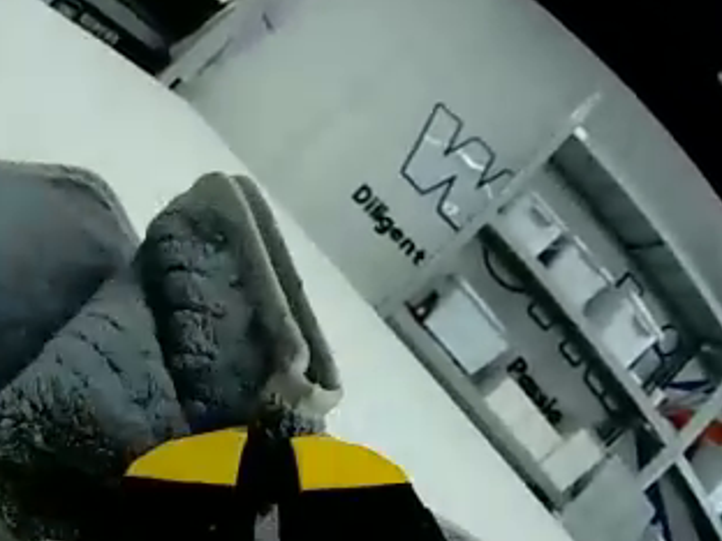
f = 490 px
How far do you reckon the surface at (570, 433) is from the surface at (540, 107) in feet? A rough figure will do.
Approx. 6ft.
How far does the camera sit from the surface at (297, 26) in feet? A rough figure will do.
Approx. 8ft.
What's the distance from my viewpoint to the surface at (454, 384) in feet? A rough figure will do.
Approx. 7ft.
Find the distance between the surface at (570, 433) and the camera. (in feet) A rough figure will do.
Approx. 7ft.
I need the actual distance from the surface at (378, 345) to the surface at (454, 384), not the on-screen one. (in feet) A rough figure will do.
Approx. 5ft.
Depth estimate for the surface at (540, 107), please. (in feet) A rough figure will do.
Approx. 9ft.
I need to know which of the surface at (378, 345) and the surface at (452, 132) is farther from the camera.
The surface at (452, 132).
